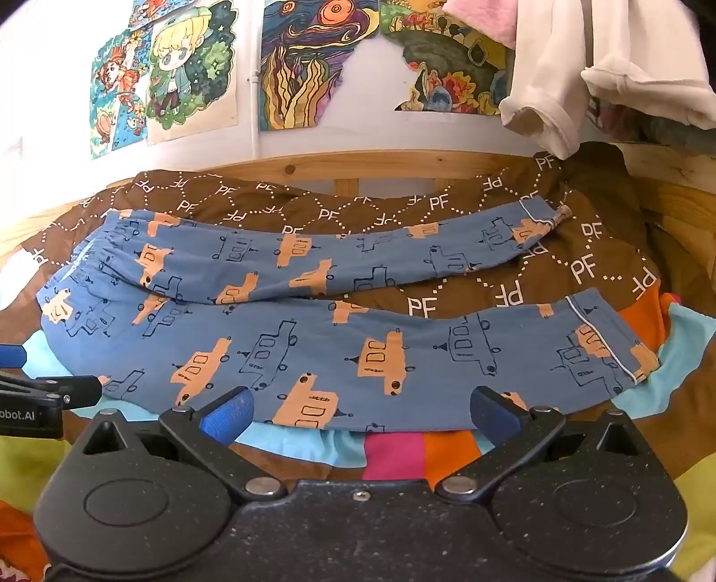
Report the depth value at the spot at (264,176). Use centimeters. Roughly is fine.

That's 59 cm.

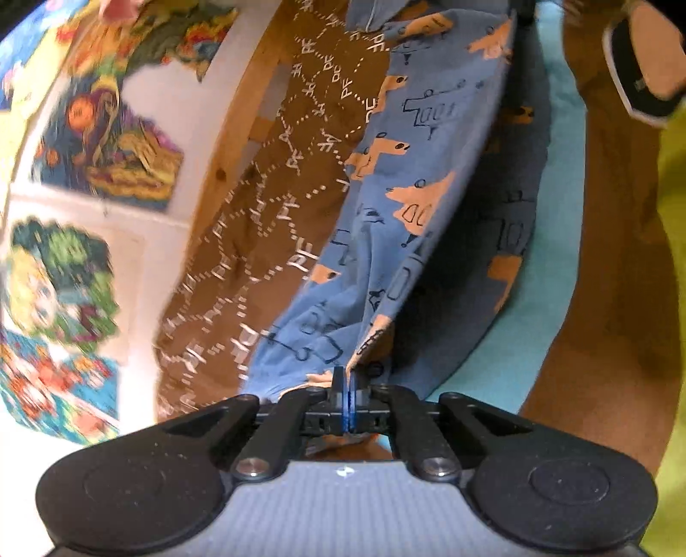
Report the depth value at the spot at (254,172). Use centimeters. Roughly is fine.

That's 47 cm.

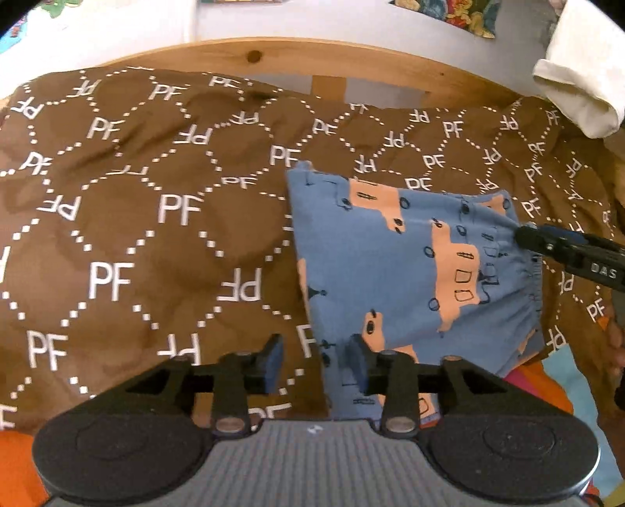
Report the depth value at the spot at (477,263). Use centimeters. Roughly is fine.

That's 20 cm.

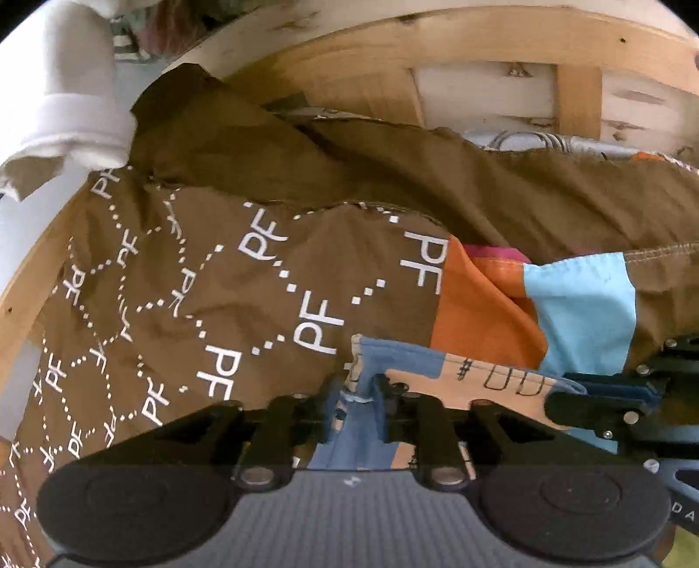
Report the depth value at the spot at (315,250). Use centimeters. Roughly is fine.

That's 18 cm.

